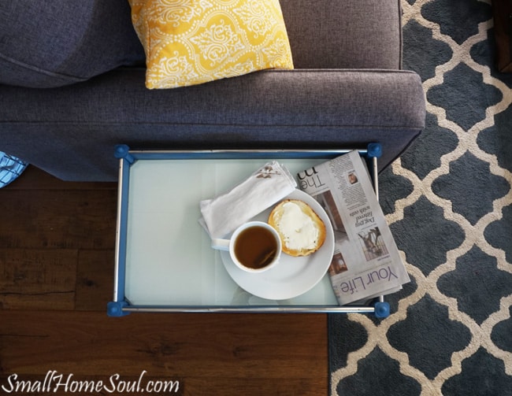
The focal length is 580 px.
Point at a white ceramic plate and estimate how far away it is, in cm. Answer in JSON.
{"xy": [287, 265], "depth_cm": 109.6}
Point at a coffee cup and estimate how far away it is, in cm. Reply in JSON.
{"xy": [252, 246], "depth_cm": 104.9}
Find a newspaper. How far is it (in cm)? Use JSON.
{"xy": [356, 231], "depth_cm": 111.9}
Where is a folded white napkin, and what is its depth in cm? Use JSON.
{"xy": [246, 199], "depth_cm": 110.2}
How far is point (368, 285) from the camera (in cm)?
109.2
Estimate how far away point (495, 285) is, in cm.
147.0
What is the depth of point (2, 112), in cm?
102.0
